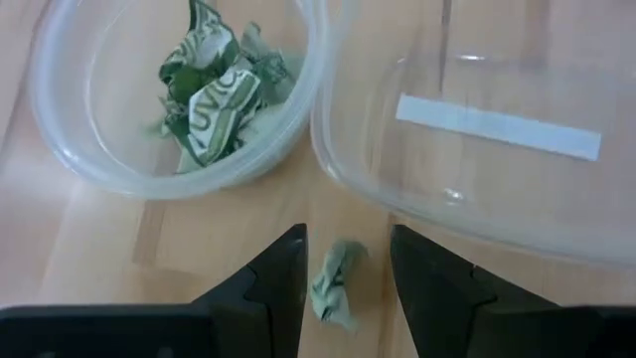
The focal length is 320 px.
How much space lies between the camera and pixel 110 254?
0.627ft

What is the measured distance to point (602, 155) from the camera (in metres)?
0.164

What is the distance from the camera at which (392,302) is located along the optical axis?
0.162m

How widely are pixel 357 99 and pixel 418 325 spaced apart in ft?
0.436

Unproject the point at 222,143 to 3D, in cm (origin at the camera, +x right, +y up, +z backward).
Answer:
(-4.2, 1.6, -13.5)

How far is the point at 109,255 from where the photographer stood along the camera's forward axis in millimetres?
191

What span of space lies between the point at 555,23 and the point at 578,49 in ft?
0.066

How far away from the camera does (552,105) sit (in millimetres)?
173

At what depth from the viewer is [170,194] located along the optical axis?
5.34 inches

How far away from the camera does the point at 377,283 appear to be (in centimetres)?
16.6

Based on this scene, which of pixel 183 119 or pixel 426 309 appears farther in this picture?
pixel 183 119

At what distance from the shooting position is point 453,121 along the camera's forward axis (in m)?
0.179

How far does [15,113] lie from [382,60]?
25.6 cm

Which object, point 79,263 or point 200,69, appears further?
point 79,263

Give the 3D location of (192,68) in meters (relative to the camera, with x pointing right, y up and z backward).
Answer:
(-0.058, 0.052, -0.145)

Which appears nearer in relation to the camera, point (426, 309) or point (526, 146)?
point (426, 309)

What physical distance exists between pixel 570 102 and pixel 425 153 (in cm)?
8.2
